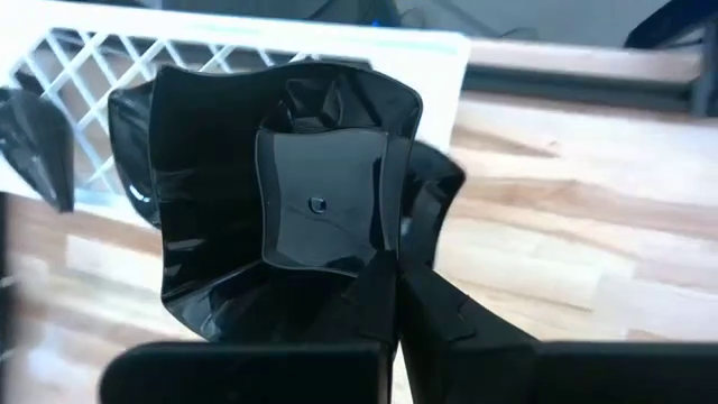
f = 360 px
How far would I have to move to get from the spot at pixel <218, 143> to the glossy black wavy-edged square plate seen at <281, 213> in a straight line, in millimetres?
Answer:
33 millimeters
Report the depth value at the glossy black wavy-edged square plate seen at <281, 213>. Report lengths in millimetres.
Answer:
133 millimeters
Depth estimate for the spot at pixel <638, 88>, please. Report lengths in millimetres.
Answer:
299 millimeters
